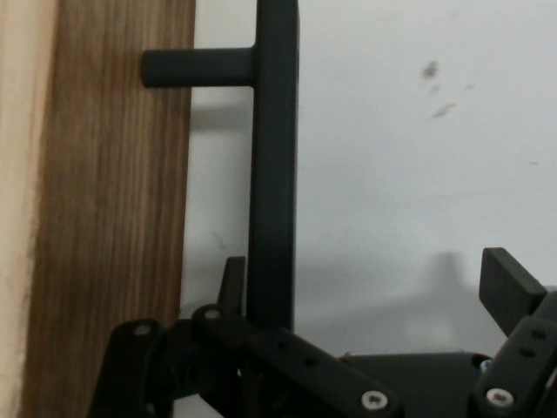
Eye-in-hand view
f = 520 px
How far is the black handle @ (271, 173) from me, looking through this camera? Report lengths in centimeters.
16.5cm.
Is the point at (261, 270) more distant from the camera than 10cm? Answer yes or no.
Yes.
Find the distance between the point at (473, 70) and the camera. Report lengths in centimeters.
23.7cm.
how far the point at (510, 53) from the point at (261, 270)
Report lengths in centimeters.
15.9cm.
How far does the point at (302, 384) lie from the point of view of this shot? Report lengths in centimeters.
10.1cm.
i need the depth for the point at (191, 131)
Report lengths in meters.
0.248m.
